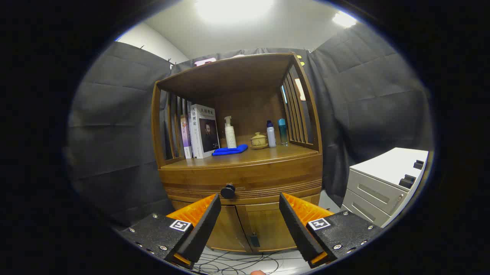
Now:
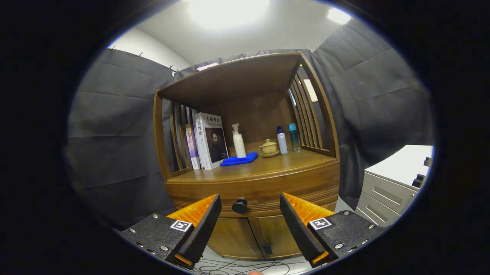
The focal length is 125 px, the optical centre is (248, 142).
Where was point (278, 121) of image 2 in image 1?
[268, 116]
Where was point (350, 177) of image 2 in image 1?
[338, 176]
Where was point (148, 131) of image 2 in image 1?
[143, 122]
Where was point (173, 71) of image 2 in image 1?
[171, 64]
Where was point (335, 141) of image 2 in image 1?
[318, 136]
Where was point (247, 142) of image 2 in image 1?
[238, 134]
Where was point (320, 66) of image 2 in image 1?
[316, 66]
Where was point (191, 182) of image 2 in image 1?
[183, 168]
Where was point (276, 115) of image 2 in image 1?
[267, 110]
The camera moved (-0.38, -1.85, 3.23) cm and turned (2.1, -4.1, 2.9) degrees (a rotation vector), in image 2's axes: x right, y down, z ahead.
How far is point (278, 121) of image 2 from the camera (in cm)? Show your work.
In image 1: (268, 116)
Lens distortion: small
Without the rotation = (268, 116) rotated by (-2.1, 4.1, -2.9) degrees = (276, 119)
Disparity in x = 276 − 278 = -2 px, too small to triangulate
Estimated depth ≈ 63.9 cm
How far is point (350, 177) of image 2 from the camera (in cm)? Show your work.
In image 1: (338, 176)
Lens distortion: too large to triangulate
Estimated depth ≈ 87.8 cm
